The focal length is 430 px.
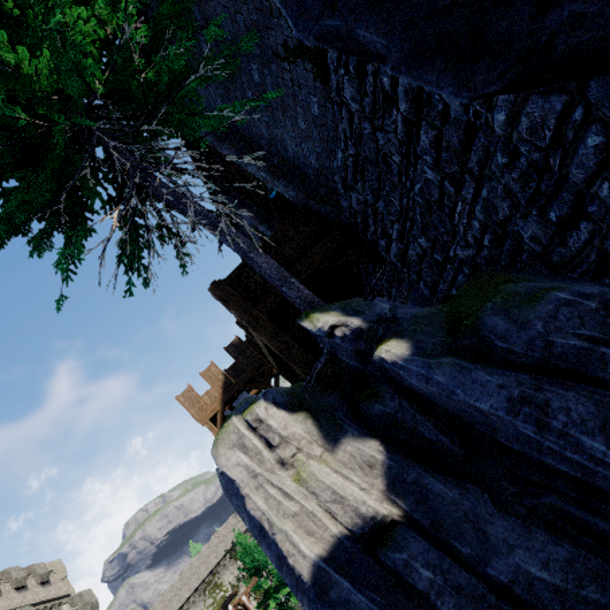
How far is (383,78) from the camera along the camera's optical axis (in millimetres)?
4899

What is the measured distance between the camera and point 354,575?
3559mm

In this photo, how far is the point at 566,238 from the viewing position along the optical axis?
4.11 m

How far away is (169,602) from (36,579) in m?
19.6

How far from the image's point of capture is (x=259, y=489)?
14.4 feet

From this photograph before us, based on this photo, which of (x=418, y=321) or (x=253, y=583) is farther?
(x=253, y=583)

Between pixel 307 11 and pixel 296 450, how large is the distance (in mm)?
3989

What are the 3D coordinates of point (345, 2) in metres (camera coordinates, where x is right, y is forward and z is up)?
(0.25, 2.52, 1.86)

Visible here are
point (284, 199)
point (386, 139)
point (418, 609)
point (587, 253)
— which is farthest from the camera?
point (284, 199)

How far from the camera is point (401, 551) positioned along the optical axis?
3.45m

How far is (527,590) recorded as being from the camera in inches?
121

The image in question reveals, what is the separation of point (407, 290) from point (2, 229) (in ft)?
24.9

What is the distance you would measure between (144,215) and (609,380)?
6.49 meters

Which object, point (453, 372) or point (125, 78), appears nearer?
point (453, 372)

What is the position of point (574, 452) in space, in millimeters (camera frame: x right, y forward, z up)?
(1727, 2746, -932)

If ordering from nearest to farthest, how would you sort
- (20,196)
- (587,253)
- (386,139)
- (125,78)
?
1. (587,253)
2. (386,139)
3. (125,78)
4. (20,196)

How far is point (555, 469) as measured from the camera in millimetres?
3326

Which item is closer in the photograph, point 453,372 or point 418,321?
point 453,372

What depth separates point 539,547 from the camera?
322 centimetres

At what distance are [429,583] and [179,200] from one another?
5691mm

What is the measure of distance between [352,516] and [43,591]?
4832 centimetres

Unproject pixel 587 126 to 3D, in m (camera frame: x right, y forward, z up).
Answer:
(1.91, 2.78, 1.21)

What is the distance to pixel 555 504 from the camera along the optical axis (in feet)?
11.1
